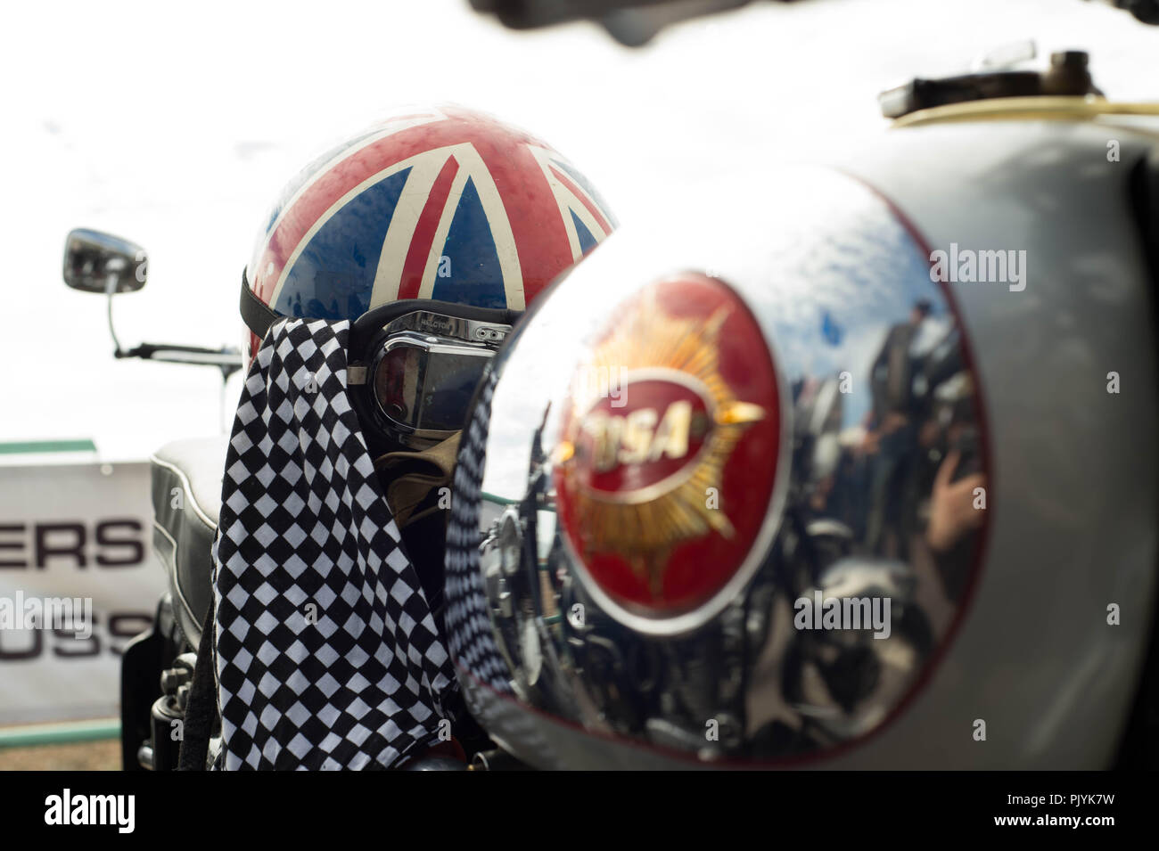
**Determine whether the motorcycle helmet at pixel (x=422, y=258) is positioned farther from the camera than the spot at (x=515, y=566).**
yes

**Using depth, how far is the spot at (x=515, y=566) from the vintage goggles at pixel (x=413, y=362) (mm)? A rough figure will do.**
Straight line: 295 millimetres.

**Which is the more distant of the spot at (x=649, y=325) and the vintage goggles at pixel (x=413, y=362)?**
Farther: the vintage goggles at pixel (x=413, y=362)

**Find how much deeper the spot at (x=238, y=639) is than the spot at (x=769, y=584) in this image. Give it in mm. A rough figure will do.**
Looks like 278 millimetres.

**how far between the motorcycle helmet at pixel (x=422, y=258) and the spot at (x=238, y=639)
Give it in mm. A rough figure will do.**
My estimate is 284 millimetres.

